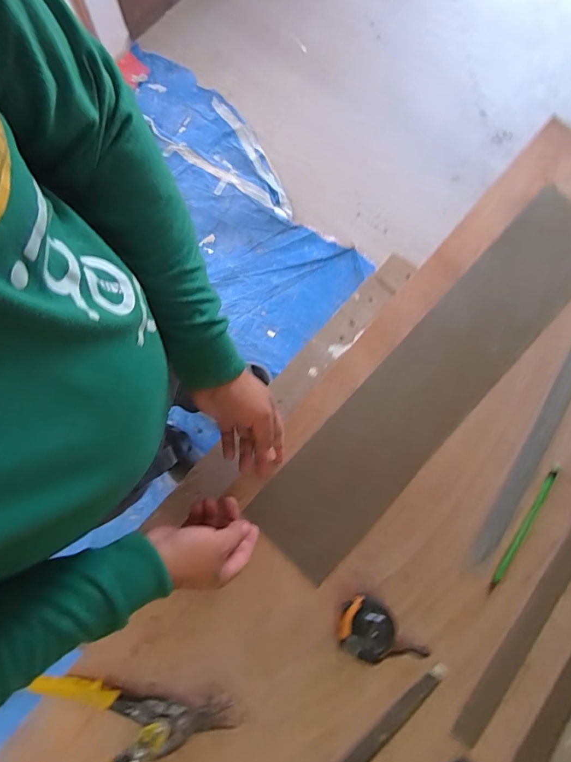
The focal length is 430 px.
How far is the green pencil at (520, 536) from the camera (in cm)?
52.2
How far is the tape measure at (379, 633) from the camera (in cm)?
49.0
